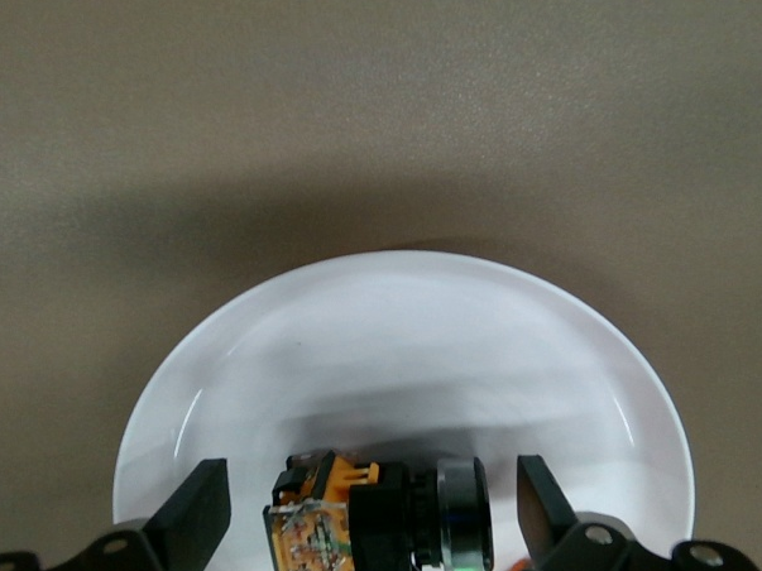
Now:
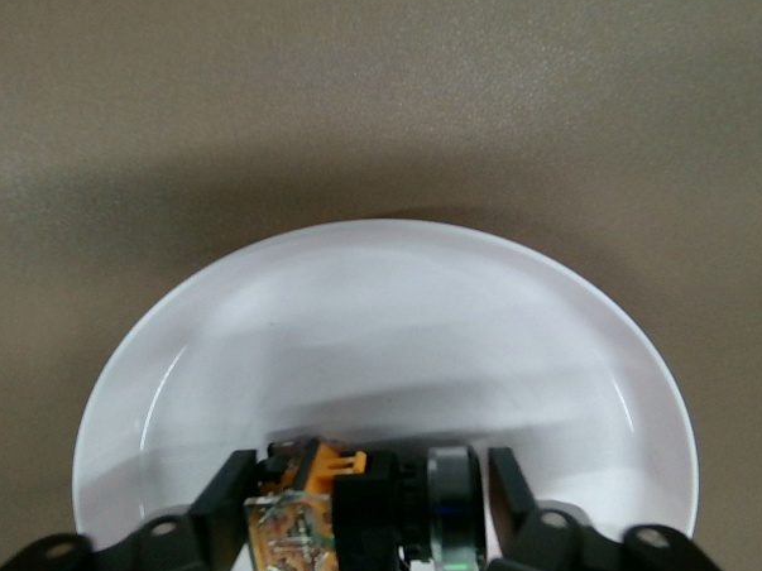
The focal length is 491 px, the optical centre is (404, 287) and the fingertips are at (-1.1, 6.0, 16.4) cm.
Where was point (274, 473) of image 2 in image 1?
[294, 483]
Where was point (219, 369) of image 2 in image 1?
[249, 384]
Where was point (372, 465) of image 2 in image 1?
[385, 476]
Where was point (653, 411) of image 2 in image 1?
[652, 426]
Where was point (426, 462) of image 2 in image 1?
[436, 474]
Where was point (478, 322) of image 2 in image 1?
[485, 341]
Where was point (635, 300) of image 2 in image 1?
[634, 324]
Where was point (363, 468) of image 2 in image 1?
[376, 478]
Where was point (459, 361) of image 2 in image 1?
[465, 376]
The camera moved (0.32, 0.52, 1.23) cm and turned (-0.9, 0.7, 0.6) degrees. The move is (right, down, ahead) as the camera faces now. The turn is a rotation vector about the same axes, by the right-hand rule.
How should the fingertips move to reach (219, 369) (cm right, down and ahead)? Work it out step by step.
Same point in image 1: (249, 384)
Lens distortion: small
With the camera's turn undone = (249, 384) rotated by (0.9, -0.7, -0.6) degrees = (244, 378)
Parallax in x = 244 - 219 = 25 px
Pixels from centre = 244 - 404 = -160 px
Depth = (focal length × move right - pixels from centre × move ahead) / parallax = (491 × 0.32 - (-160) × 1.23) / 25 = (157.12 - (-196.8)) / 25 = 353.92 / 25 = 14.2 cm
Right of the camera = (x - centre x) × depth / focal length = (219 - 404) × 14.2 / 491 = -5.4 cm
Down from the camera = (y - centre y) × depth / focal length = (369 - 287) × 14.2 / 491 = 2.4 cm
Offset = (right, down, depth) - fingertips = (-5.4, 2.4, 14.2) - (-1.1, 6.0, 16.4) = (-4.3, -3.6, -2.2) cm
Between the fingers? no
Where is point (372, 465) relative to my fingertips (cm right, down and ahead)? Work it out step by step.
Same point in image 1: (385, 476)
Lens distortion: small
With the camera's turn undone = (385, 476) rotated by (0.9, -0.7, -0.6) degrees = (381, 468)
Parallax in x = 381 - 372 = 9 px, too small to triangulate
Estimated depth ≈ 14.8 cm
Right of the camera = (x - centre x) × depth / focal length = (372 - 404) × 14.8 / 491 = -1.0 cm
Down from the camera = (y - centre y) × depth / focal length = (465 - 287) × 14.8 / 491 = 5.4 cm
Offset = (right, down, depth) - fingertips = (-1.0, 5.4, 14.8) - (-1.1, 6.0, 16.4) = (0.1, -0.6, -1.6) cm
Between the fingers? yes
